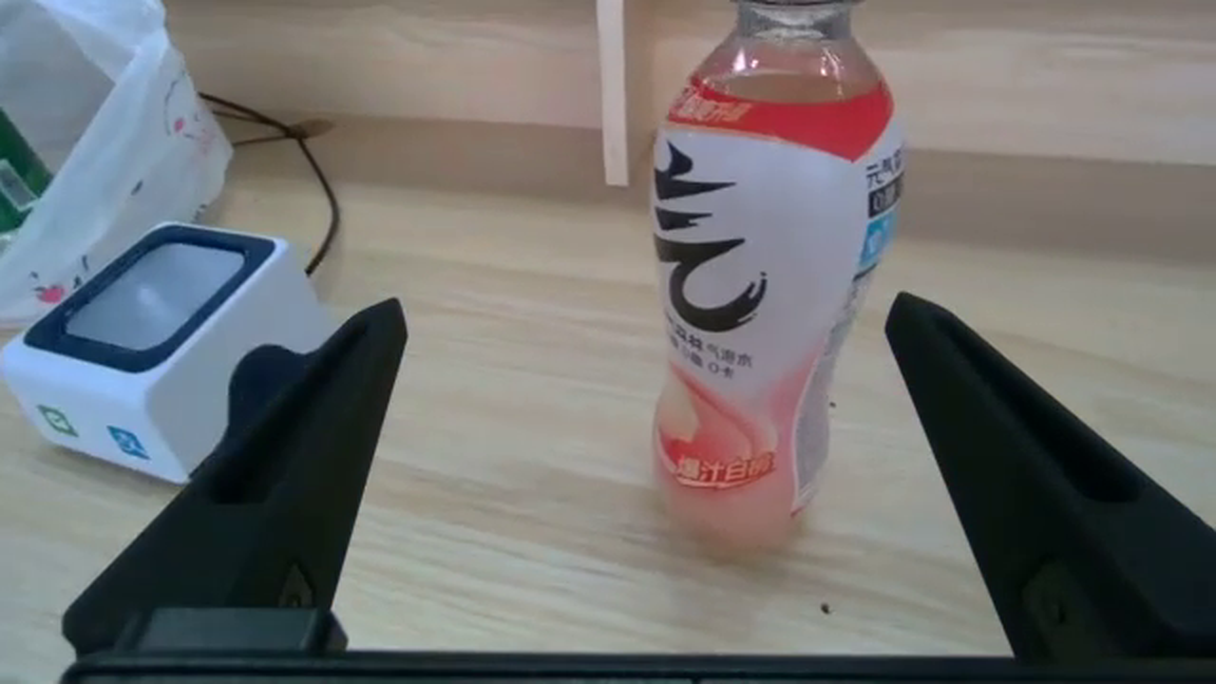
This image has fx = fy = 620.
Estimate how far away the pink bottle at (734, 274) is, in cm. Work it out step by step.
True size ≈ 5.5 cm
Edge pixels: (660, 274), (871, 274)
Apparent size = 871 - 660 = 211 px
Depth = focal length × true size / apparent size = 620 × 5.5 / 211 = 16.2 cm
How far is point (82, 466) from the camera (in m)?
0.30
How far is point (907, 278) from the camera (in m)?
0.36
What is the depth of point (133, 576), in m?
0.07
